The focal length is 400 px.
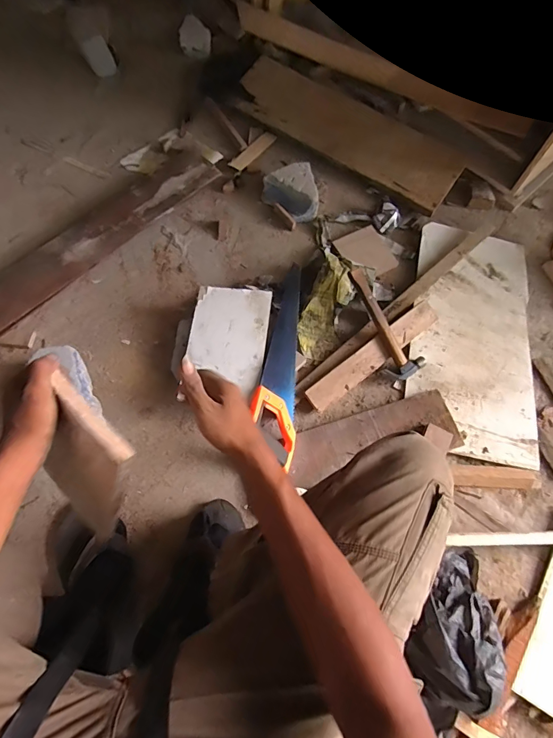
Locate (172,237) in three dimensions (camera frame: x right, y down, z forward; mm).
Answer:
(-251, -318, 958)

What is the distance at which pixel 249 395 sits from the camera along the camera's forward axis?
2.400 feet

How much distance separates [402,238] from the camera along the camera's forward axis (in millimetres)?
987

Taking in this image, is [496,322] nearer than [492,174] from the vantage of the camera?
Yes

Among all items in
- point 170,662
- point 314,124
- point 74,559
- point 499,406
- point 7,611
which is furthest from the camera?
point 314,124

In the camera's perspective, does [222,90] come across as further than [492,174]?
Yes

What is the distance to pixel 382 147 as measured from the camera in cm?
107.7

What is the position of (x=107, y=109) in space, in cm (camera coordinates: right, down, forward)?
(-47.4, -72.6, 111.3)

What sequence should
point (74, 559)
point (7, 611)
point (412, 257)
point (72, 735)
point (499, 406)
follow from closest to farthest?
point (72, 735), point (7, 611), point (74, 559), point (499, 406), point (412, 257)

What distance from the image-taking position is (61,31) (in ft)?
4.254

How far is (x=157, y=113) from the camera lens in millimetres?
1125

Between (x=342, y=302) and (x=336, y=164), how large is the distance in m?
0.447

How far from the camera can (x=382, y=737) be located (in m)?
0.276

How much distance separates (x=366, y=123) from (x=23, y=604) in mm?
1276

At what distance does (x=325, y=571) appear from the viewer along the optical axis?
356 mm

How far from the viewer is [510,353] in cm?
86.8

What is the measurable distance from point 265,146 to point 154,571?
1039mm

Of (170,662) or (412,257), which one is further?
(412,257)

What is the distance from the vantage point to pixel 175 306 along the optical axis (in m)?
0.890

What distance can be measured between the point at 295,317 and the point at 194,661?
60.3cm

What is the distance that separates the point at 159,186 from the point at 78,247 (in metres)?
0.250

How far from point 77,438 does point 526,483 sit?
791 millimetres

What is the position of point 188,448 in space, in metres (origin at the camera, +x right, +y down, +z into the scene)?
(-0.171, 0.154, 0.770)
